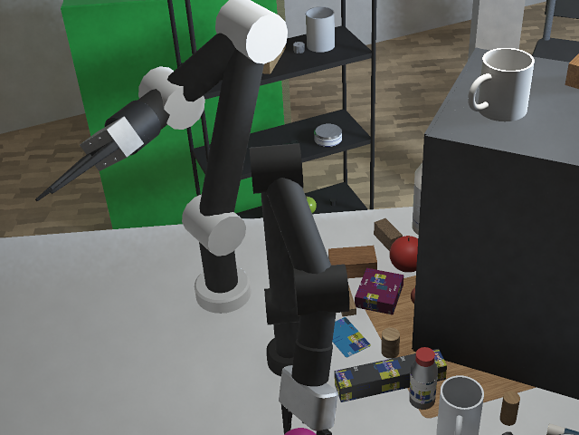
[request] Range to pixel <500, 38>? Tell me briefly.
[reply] 2.76 m from the camera.
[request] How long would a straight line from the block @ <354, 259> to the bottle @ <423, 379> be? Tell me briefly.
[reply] roughly 0.35 m
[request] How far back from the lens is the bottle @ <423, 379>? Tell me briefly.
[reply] 1.33 m.
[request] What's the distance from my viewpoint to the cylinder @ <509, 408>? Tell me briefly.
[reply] 1.31 m.
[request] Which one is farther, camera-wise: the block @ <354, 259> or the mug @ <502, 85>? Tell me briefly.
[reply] The more distant is the block.
